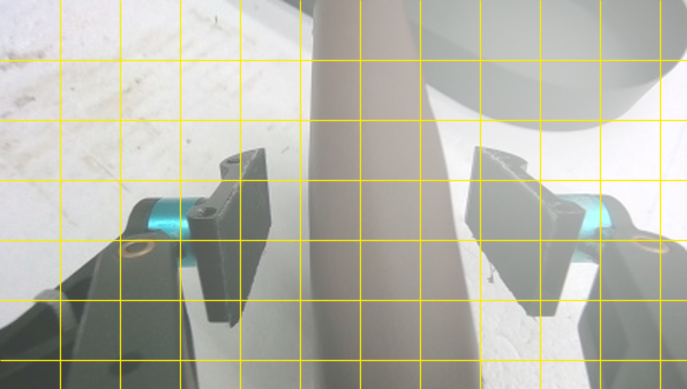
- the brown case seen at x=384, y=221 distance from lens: 2.8 inches
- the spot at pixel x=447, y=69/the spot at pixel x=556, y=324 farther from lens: the spot at pixel x=447, y=69
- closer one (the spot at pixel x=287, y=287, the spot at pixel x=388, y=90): the spot at pixel x=388, y=90
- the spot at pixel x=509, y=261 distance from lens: 3.5 inches
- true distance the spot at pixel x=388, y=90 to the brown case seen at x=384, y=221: 1.4 inches
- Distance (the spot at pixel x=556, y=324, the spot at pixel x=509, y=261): 2.9 inches
